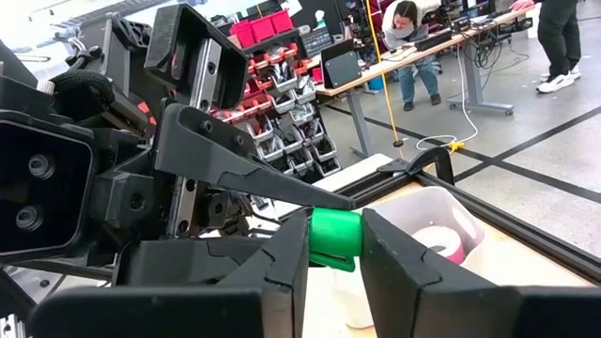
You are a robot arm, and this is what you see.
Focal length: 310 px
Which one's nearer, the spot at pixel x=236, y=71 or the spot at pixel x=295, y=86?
the spot at pixel x=236, y=71
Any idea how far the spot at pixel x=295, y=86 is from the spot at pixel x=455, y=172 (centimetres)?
~126.5 cm
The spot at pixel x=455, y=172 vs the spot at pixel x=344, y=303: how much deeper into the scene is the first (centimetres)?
~176.4 cm
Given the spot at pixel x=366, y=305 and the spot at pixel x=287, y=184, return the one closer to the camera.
the spot at pixel x=287, y=184
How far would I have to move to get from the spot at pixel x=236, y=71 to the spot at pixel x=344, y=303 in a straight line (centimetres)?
~28.3 cm
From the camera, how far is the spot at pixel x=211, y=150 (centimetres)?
~12.9 cm
